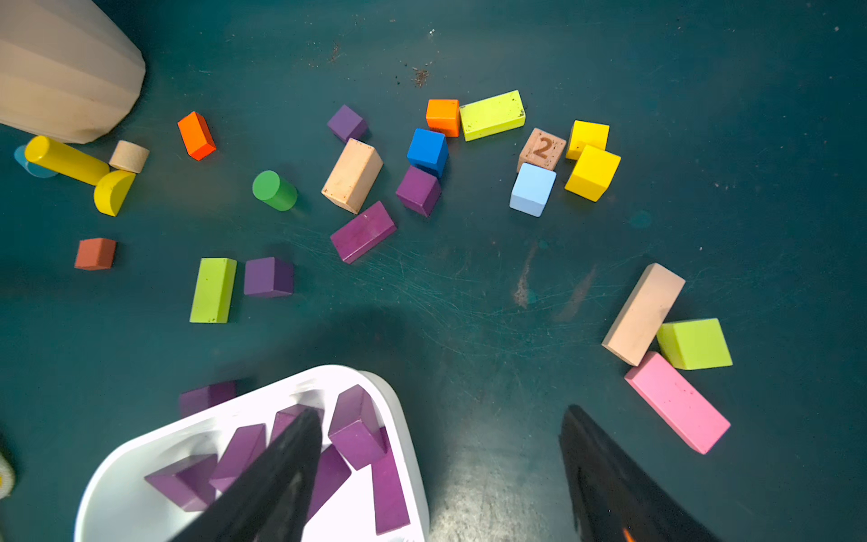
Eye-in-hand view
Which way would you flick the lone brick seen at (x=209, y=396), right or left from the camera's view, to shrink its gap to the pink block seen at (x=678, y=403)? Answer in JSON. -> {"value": "right"}
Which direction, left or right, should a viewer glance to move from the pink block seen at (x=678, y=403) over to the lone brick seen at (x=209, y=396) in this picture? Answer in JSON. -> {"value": "left"}
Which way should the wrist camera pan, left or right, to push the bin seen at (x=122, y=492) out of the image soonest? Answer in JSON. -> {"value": "right"}
